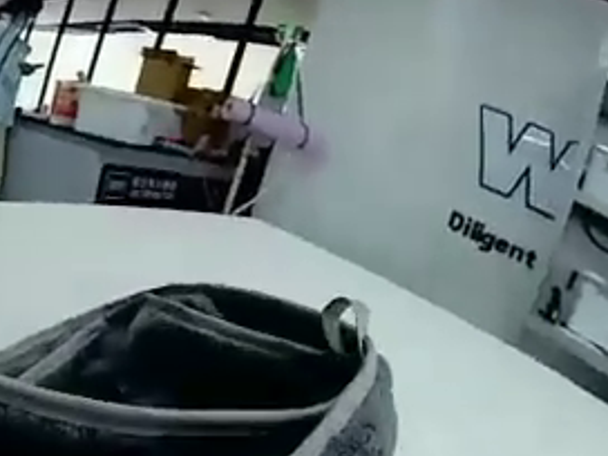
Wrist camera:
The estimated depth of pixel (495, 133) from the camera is 2.7 m.
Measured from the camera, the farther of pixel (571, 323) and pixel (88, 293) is pixel (571, 323).
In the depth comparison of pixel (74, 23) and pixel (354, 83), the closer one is pixel (354, 83).
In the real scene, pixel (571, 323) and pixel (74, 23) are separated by 5.8 m, point to point.
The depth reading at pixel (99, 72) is 4.7 m.
